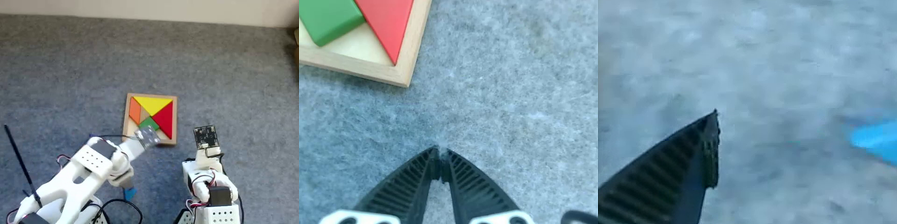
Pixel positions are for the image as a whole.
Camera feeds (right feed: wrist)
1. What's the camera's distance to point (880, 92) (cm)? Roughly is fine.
13
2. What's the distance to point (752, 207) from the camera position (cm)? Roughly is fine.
15
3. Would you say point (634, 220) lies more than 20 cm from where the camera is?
No
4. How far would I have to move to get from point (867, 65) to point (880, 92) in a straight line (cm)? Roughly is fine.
1
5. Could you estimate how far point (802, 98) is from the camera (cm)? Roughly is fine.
13
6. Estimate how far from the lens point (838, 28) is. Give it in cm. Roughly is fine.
12
